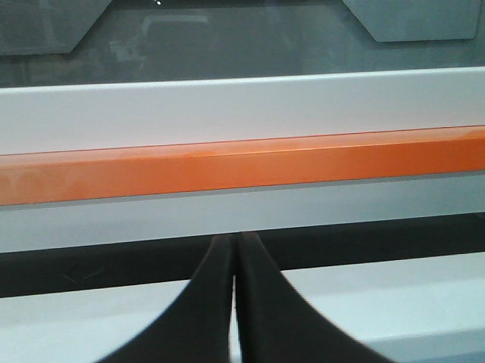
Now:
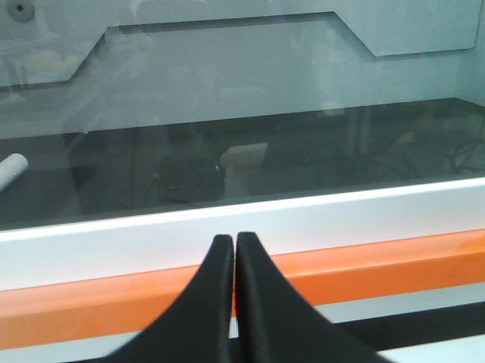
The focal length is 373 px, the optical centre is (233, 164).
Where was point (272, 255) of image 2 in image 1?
[271, 138]
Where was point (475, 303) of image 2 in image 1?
[482, 212]
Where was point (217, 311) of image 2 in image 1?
on the gripper
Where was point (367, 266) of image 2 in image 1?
[369, 144]
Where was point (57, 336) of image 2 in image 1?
[43, 197]
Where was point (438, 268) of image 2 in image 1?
[444, 151]
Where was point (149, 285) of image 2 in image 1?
[142, 153]
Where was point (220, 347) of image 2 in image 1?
on the gripper
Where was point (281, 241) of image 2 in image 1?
[281, 122]
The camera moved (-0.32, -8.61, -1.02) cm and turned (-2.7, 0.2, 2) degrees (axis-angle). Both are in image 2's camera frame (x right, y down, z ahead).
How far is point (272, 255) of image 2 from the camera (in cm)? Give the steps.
Same point in image 1: (271, 138)
Lens distortion: small
Without the rotation = (271, 138) rotated by (2.7, -0.2, -2) degrees = (269, 119)
Parallax in y = 119 − 255 = -136 px
Pixels from centre = 119 − 164 = -45 px
Depth = (focal length × move down − pixels from centre × move ahead) ÷ parallax = (373 × (-8.61) − (-45) × (-1.02)) ÷ (-136) = (-3211.53 − 45.9) ÷ (-136) = -3257.43 ÷ (-136) = 24.0 cm
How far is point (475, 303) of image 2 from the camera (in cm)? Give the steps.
Same point in image 1: (482, 212)
Lens distortion: small
Without the rotation = (482, 212) rotated by (2.7, -0.2, -2) degrees = (480, 186)
Parallax in y = 186 − 303 = -117 px
Pixels from centre = 186 − 164 = 22 px
Depth = (focal length × move down − pixels from centre × move ahead) ÷ parallax = (373 × (-8.61) − 22 × (-1.02)) ÷ (-117) = (-3211.53 − (-22.44)) ÷ (-117) = -3189.09 ÷ (-117) = 27.3 cm
